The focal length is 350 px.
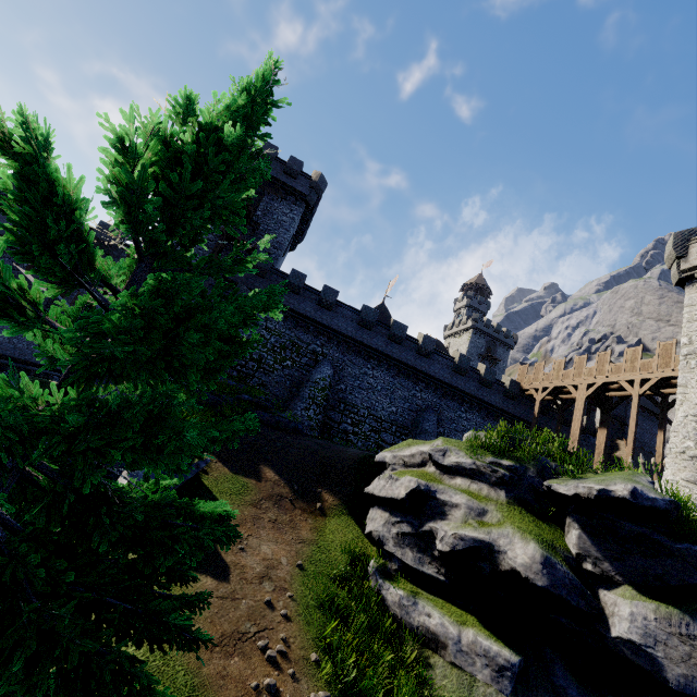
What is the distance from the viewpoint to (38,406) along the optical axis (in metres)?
3.42

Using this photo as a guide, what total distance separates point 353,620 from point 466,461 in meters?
5.94

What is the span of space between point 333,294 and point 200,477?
1892cm

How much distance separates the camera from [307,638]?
29.1 feet

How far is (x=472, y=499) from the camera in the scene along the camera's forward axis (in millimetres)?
10906

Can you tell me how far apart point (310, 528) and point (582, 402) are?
2378cm

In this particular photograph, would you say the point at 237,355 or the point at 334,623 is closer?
the point at 237,355

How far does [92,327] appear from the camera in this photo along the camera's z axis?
2.90 m

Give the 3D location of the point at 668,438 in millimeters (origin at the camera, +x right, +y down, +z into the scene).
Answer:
(60133, 16903, 65562)

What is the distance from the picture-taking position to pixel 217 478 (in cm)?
1398

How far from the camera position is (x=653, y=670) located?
7539mm

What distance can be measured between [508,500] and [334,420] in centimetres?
1862

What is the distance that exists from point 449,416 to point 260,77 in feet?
99.6

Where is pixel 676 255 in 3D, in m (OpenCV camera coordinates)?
(19.70, -5.59, 20.91)

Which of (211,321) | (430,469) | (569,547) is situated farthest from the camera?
(430,469)

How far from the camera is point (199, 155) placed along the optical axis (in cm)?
407

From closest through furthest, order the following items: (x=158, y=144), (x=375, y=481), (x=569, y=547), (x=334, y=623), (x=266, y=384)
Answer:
(x=158, y=144) → (x=334, y=623) → (x=569, y=547) → (x=375, y=481) → (x=266, y=384)

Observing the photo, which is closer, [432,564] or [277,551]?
[432,564]

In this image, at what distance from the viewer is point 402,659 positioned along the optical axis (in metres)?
9.66

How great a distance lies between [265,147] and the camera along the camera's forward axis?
31.6m

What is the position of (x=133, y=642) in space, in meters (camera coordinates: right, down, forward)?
(-2.06, 2.81, 3.34)

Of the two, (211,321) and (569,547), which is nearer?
(211,321)

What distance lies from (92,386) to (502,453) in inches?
482
